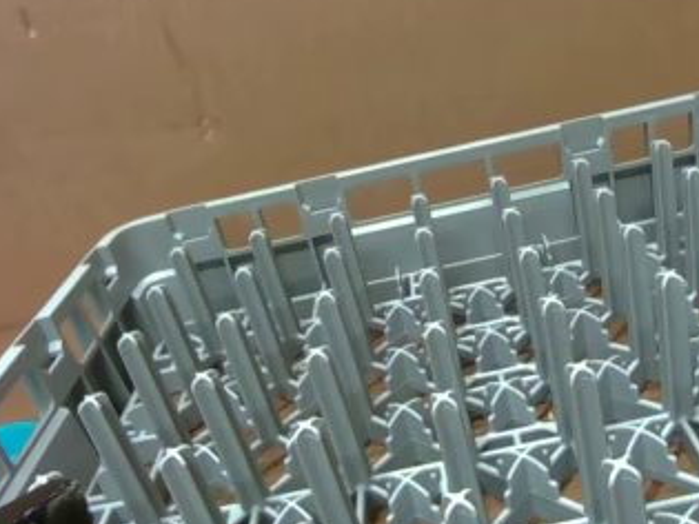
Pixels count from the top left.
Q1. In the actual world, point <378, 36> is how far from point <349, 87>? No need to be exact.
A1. ~5 cm

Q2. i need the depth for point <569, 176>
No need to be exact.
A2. 50 cm.

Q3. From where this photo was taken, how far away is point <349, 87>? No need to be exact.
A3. Roughly 58 cm from the viewpoint.

